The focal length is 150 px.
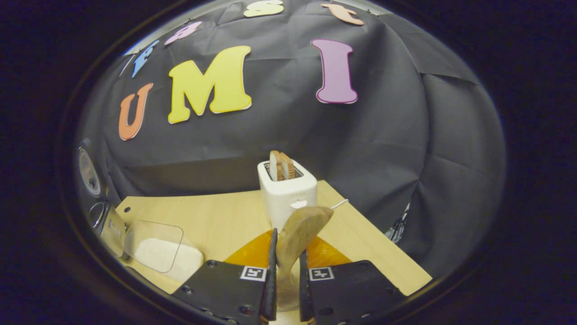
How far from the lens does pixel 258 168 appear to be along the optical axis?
1.416 ft

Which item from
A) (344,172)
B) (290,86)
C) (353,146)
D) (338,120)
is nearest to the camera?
(290,86)

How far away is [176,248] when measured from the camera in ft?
0.828

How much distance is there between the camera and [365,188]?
560 mm

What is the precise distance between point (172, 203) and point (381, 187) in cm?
88.5

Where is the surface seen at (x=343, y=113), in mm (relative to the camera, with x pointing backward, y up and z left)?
(-440, 246, -201)

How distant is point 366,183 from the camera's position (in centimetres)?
55.5

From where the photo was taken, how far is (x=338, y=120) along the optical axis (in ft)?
1.497

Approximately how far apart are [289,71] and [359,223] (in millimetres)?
556

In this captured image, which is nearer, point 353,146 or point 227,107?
point 227,107

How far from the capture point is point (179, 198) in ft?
1.717

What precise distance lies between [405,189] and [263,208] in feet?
1.971

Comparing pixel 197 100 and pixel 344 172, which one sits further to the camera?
pixel 344 172

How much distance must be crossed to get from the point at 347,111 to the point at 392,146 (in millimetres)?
252

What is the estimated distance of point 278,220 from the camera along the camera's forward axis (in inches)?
12.92

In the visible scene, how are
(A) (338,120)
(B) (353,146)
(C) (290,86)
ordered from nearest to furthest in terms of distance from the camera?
(C) (290,86), (A) (338,120), (B) (353,146)

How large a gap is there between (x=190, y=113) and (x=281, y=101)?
0.326m

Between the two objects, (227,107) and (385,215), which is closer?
(227,107)

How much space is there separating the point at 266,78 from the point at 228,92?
13.1 centimetres

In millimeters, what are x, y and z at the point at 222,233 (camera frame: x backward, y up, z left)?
(-357, -179, 175)

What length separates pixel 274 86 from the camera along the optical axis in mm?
384

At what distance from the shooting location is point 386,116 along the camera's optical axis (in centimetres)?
43.8

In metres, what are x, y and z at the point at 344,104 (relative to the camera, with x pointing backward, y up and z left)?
(-0.421, 0.275, -0.201)
